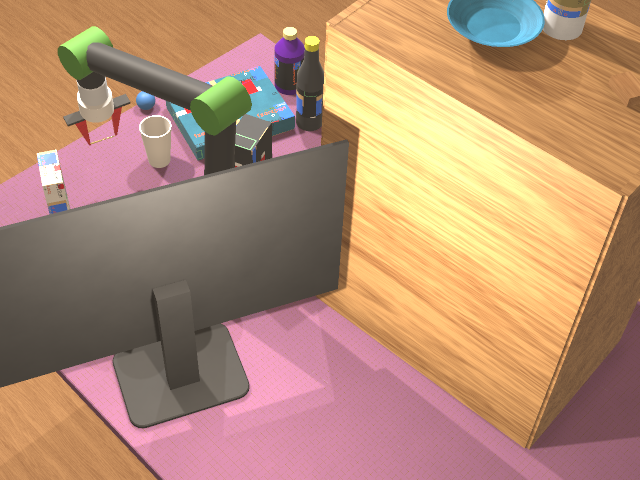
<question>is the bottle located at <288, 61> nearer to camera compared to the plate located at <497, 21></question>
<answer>no</answer>
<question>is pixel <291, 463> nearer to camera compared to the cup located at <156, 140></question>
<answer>yes</answer>
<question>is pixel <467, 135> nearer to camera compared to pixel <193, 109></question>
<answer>yes</answer>
